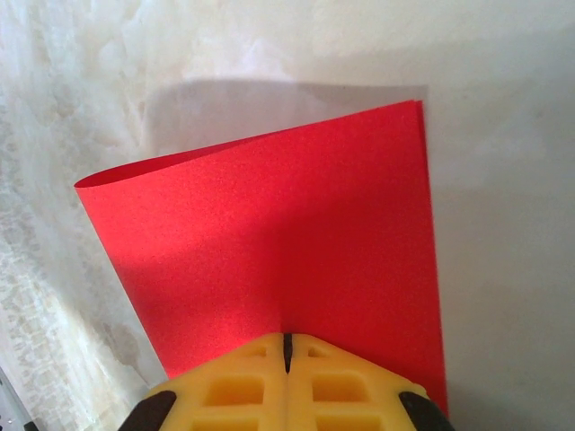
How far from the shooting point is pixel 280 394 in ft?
0.21

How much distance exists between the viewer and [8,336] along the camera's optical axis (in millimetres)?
440

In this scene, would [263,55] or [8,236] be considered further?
[8,236]

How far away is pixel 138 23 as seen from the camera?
0.349ft

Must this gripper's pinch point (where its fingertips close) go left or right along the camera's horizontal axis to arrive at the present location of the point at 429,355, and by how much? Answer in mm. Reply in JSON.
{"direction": "right", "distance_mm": 27}

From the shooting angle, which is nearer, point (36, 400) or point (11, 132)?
point (11, 132)

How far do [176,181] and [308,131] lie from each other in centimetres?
4.0

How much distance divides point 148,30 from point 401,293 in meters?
0.10

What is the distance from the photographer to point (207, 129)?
0.317ft

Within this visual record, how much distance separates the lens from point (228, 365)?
74 millimetres

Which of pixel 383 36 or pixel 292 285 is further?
pixel 292 285

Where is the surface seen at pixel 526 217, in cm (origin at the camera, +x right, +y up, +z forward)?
(3.7, 0.0, 5.3)

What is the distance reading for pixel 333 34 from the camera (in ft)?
0.22

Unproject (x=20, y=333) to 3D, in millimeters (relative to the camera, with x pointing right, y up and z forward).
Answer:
(-288, -123, 376)

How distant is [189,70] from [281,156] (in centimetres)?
4.3

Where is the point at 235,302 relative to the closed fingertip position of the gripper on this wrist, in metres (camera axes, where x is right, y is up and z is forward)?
(-0.015, 0.013, 0.002)

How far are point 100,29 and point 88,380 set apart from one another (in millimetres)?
225

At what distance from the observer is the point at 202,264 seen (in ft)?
0.32

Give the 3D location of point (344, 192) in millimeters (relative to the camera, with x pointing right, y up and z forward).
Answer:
(11, 5, 70)

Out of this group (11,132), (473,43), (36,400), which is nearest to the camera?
(473,43)

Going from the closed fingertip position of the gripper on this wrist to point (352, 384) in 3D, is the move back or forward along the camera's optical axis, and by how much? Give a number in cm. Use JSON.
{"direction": "back", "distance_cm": 2.2}

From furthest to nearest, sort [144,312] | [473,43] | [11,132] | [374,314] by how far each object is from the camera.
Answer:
[11,132], [144,312], [374,314], [473,43]

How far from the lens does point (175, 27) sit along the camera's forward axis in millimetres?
96

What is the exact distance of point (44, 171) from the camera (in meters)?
0.20

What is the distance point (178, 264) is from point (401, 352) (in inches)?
2.51

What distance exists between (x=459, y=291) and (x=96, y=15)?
141mm

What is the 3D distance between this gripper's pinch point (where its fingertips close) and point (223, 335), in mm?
22
